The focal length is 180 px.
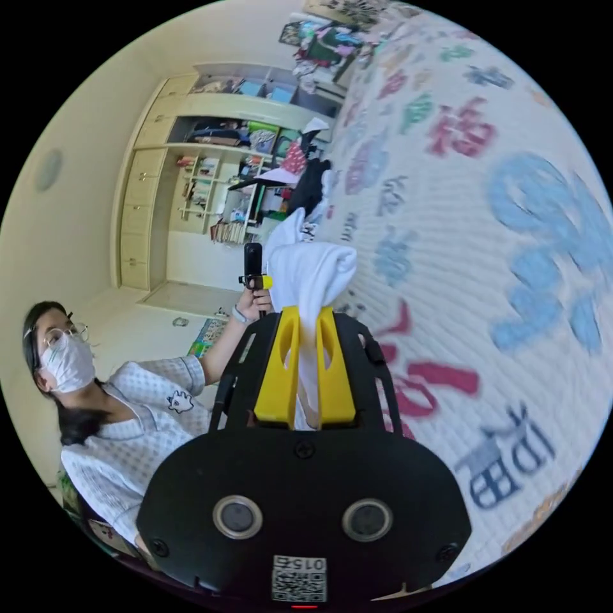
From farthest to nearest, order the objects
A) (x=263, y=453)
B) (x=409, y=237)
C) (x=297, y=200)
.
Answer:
(x=297, y=200)
(x=409, y=237)
(x=263, y=453)

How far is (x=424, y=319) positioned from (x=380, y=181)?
23.6 centimetres

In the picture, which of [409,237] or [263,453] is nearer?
[263,453]

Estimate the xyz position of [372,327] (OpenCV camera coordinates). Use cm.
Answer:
(8.3, 2.0, 22.3)

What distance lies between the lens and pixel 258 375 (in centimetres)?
7.3

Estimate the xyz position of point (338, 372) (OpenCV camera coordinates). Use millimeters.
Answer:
(13, 26, 74)

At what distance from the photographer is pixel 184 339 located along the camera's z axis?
1.483 meters

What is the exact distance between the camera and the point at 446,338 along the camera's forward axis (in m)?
0.124

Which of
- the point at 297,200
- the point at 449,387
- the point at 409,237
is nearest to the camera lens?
the point at 449,387

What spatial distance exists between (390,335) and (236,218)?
241.0 cm

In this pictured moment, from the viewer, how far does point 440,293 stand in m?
0.135

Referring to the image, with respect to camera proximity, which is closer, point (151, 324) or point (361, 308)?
point (361, 308)

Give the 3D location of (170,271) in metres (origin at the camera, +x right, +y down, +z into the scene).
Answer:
(-2.202, -0.652, 2.332)

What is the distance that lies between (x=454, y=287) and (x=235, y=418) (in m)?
0.174

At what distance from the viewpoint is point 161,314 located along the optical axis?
1635mm

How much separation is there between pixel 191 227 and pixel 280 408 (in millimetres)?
2952

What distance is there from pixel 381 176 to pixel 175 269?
10.179 ft

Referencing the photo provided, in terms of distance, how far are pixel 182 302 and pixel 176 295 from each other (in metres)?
0.204

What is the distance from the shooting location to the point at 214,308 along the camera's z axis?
84.73 inches

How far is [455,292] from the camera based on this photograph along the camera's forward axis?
0.120 m

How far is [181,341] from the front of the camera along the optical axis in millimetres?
1439

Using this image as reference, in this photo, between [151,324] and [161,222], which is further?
[161,222]

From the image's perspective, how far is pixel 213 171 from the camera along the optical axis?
1.758 metres
